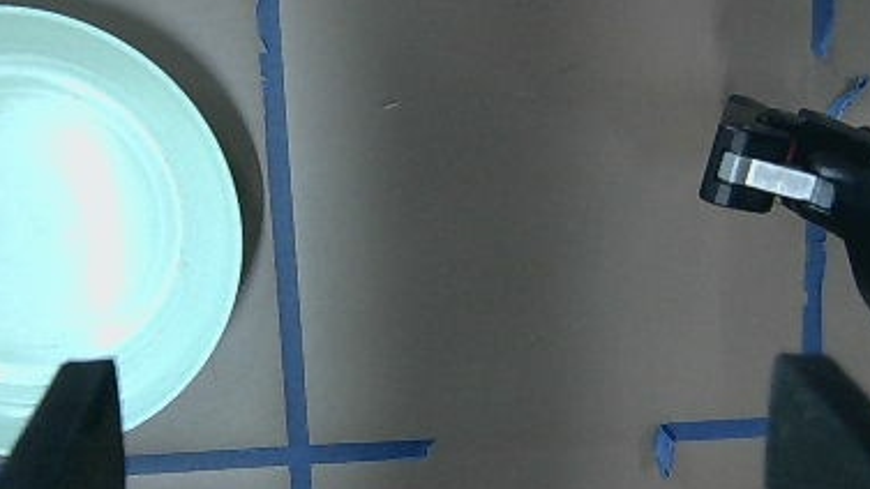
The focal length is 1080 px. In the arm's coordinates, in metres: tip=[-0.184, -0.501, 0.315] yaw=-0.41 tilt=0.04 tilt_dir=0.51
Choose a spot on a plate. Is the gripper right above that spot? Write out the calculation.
Plate: pixel (10, 199)
Going straight down, the gripper lands at: (389, 88)
Error right in the image ~ -0.168 m
Error up in the image ~ -0.047 m
Image right, in the arm's axes = (cos(yaw), sin(yaw)) = (cos(-0.41), sin(-0.41)) = (0.917, -0.399)
Image up, in the arm's axes = (-sin(yaw), cos(yaw)) = (0.399, 0.917)
Move = error right * image right + error up * image up = -0.168 * (0.917, -0.399) + (-0.047) * (0.399, 0.917) = (-0.173, 0.024) m
Goal = tip + move = (-0.184, -0.501) + (-0.173, 0.024) = (-0.357, -0.477) m
Distance to move = sqrt((-0.173)**2 + 0.024**2) = 0.175 m
Lined up (within 0.02 m)? 0.175 >= 0.02, so no
